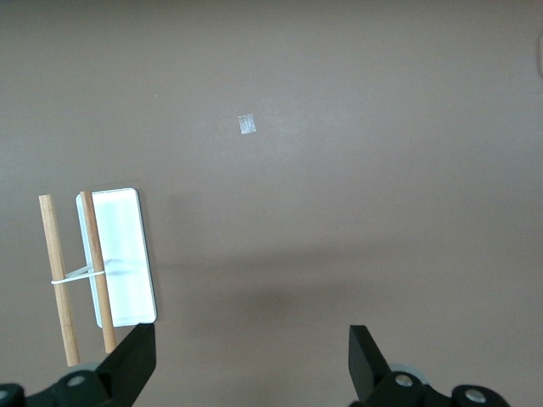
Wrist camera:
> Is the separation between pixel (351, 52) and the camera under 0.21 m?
No.
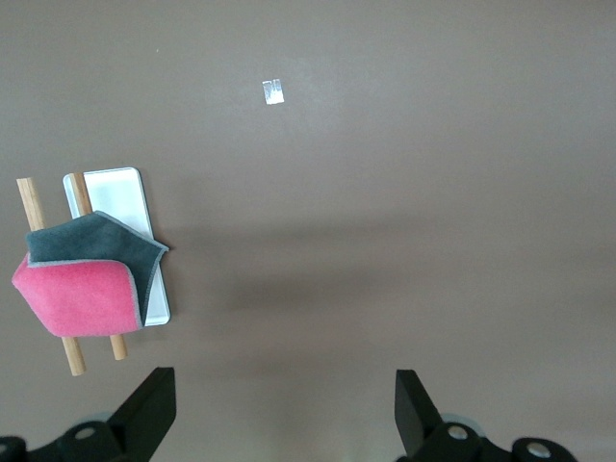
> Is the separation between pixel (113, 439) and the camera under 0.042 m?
No.
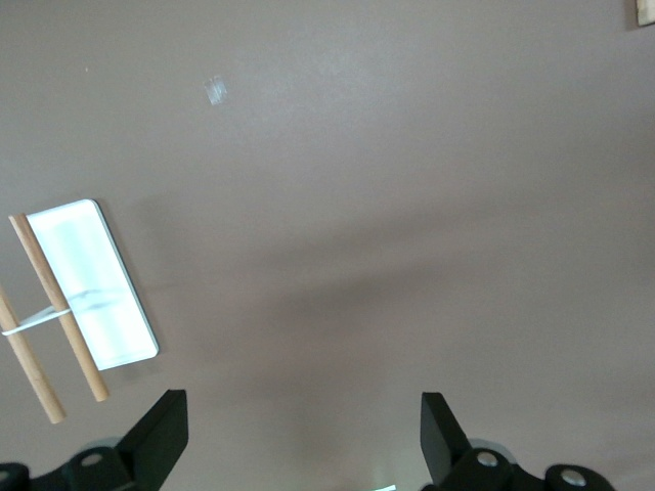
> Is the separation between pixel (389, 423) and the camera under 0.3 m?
No.
